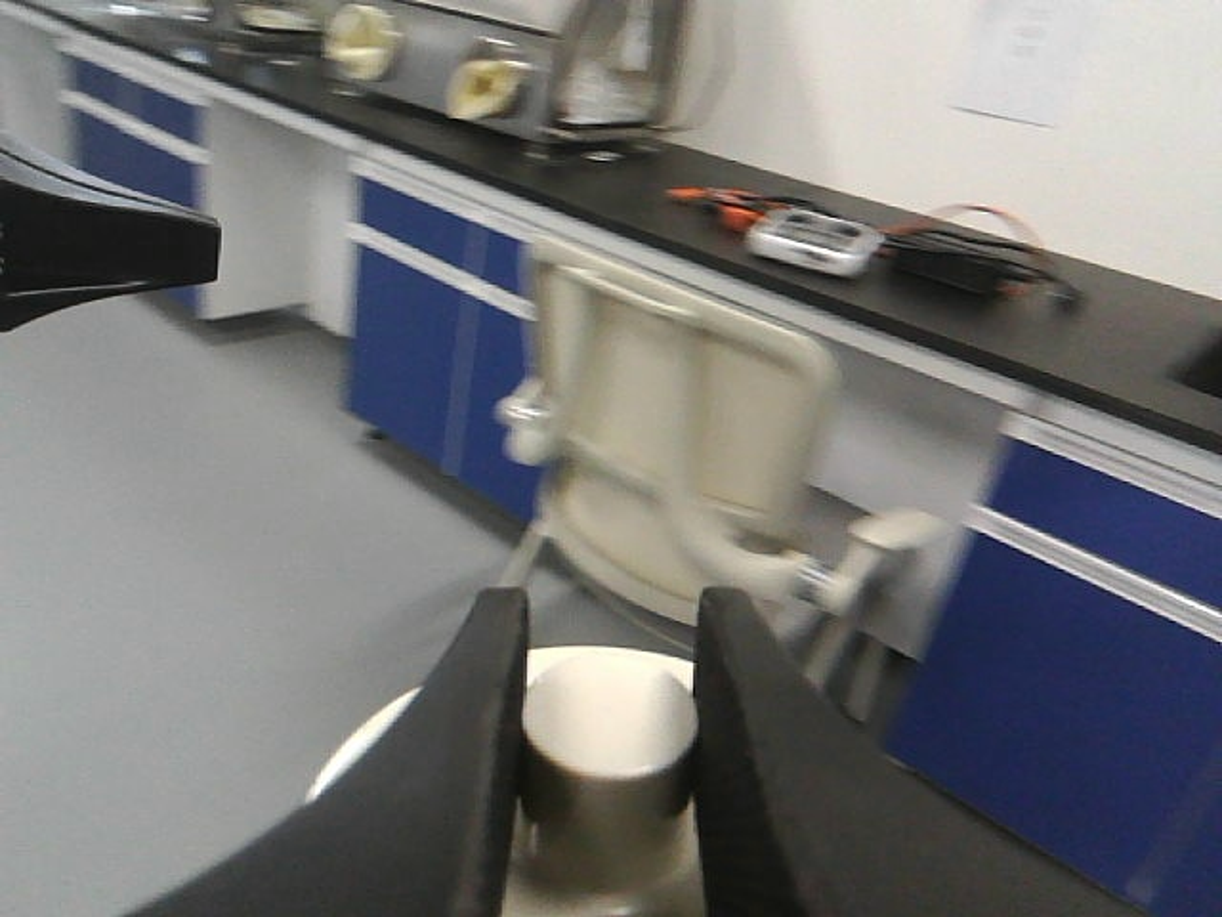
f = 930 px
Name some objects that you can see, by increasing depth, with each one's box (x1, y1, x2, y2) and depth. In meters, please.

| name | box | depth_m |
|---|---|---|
| black electronic device | [0, 134, 220, 331] | 0.300 |
| beige chair | [498, 239, 936, 623] | 1.020 |
| blue cabinet | [890, 441, 1222, 917] | 1.271 |
| black electronic device | [882, 204, 1081, 309] | 1.397 |
| gray multimeter | [747, 208, 884, 277] | 1.414 |
| white paper sheet | [951, 0, 1102, 126] | 1.650 |
| beige round gauge | [447, 59, 525, 120] | 1.884 |
| blue cabinet | [349, 176, 540, 518] | 1.989 |
| beige round gauge | [325, 4, 403, 80] | 2.026 |
| blue cabinet | [67, 55, 204, 309] | 2.627 |

